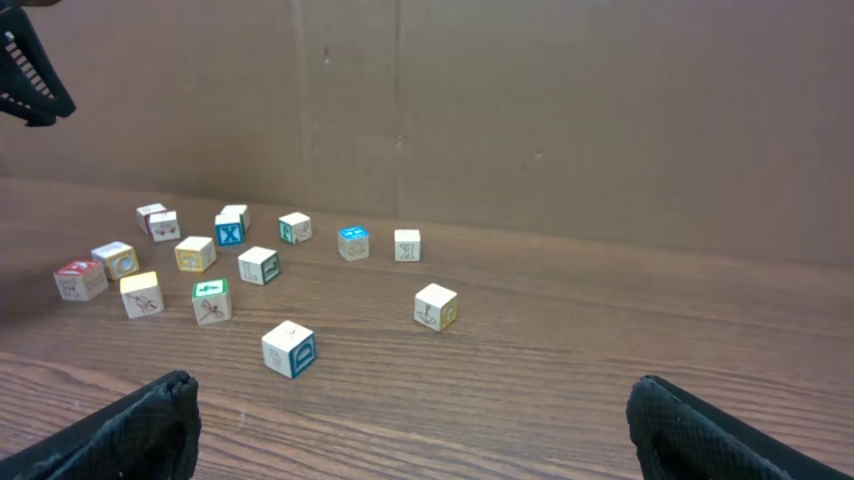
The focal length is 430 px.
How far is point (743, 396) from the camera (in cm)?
34.3
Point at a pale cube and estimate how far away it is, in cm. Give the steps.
Location: (211, 295)
Opposite edges: (208, 280), (215, 321)
Apparent span = √((215 - 208)² + (321 - 280)²) = 42 px
Actual span ≈ 3.9 cm
Distance = focal length · actual span / apparent span = 430 · 3.9 / 42 = 39.9 cm
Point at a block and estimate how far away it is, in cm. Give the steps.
Location: (288, 346)
Opposite edges: (264, 334), (313, 362)
Apparent span = √((313 - 264)² + (362 - 334)²) = 56 px
Actual span ≈ 4.5 cm
Distance = focal length · actual span / apparent span = 430 · 4.5 / 56 = 34.6 cm
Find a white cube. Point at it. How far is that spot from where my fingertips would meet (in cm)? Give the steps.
Where the fingertips would meet: at (422, 397), depth ≈ 9.5 cm
White cube: at (434, 299), depth ≈ 40.6 cm
Forward = object depth - fingertip depth = 40.6 - 9.5 = 31.1 cm
Right of the fingertips ≈ 1.1 cm
Down from the fingertips ≈ 2.2 cm
Total distance = √(forward² + right² + down²) = √(31.1² + 1.1² + 2.2²) = 31.2 cm
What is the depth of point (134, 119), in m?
0.700
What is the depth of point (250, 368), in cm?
35.9
